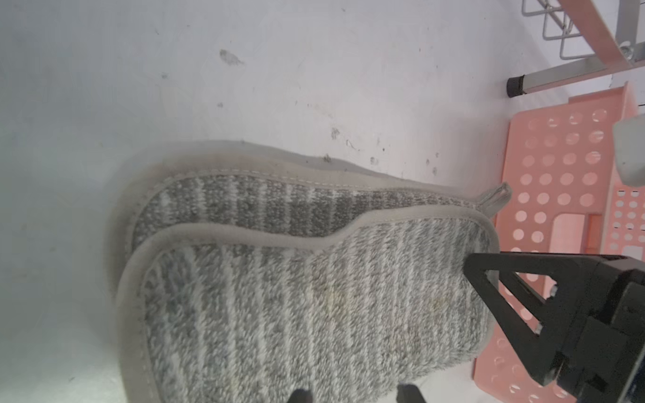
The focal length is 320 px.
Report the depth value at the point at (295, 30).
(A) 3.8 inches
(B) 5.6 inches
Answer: B
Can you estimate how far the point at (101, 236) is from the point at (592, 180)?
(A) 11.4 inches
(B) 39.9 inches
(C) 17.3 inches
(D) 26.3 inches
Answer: A
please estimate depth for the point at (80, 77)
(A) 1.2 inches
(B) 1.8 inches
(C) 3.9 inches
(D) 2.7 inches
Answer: C
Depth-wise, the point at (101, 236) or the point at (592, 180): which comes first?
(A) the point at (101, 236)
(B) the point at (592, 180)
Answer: A
